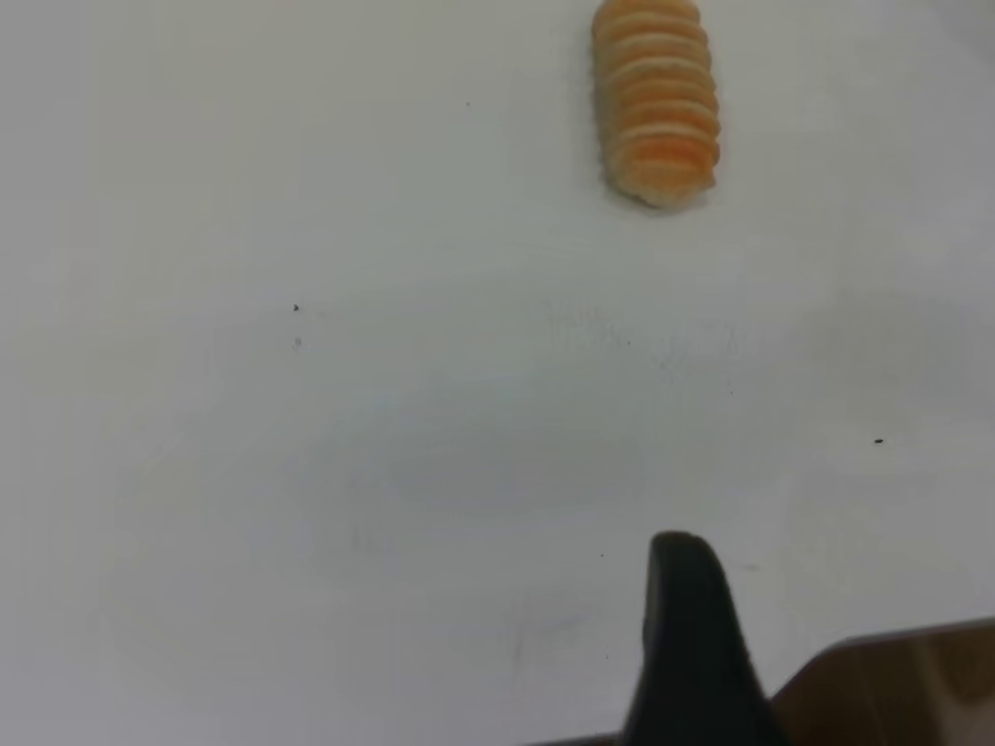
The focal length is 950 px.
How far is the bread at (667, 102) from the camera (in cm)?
53.3
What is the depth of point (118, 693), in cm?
41.6
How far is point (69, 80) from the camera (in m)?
0.58
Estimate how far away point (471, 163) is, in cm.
54.2
